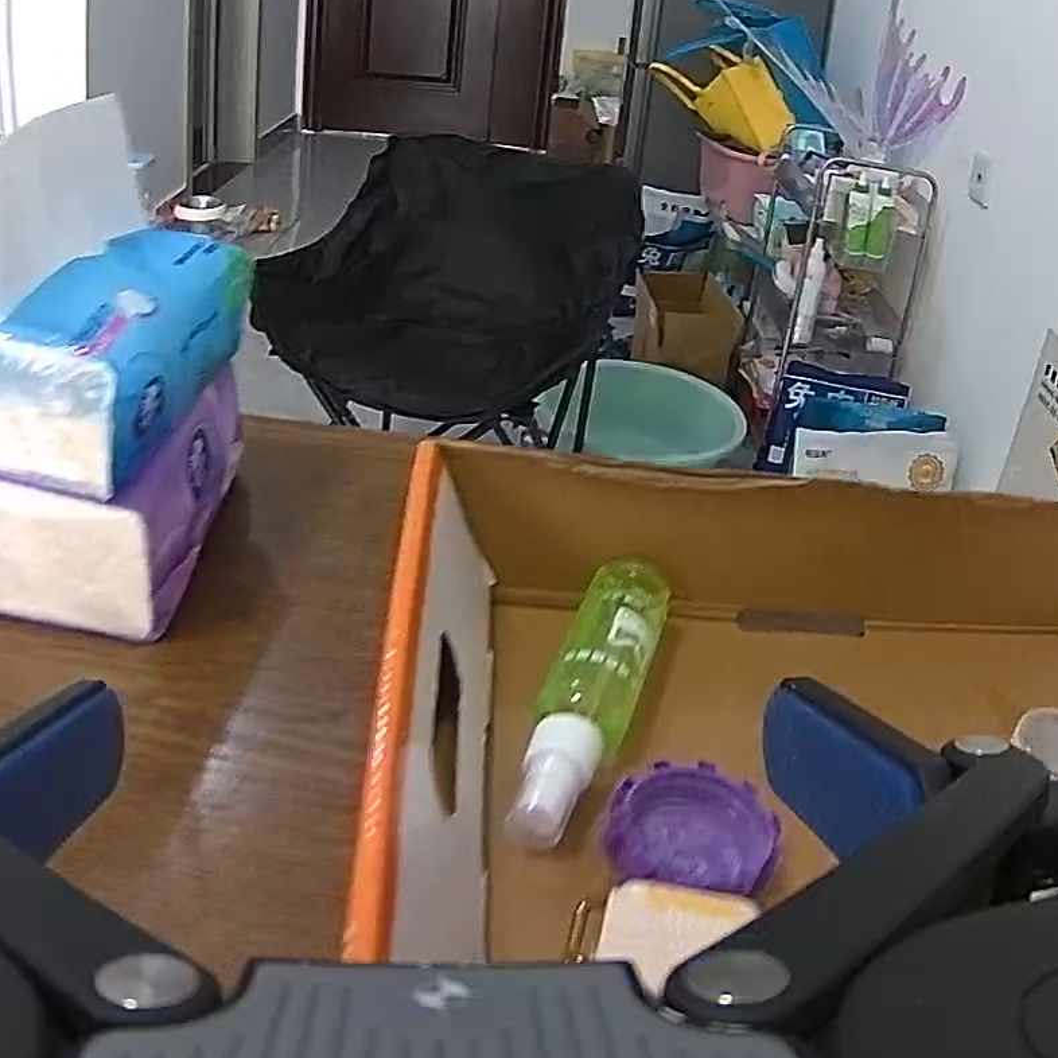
Operator: Would the left arm have the shorter reach to the purple ridged cap at (693, 827), if arms stood at the photo's left and right edges?
Robot: no
Operator: With x growing to the right, is centre_x minus the purple ridged cap at (693, 827)'s x greater than zero?
Robot: no
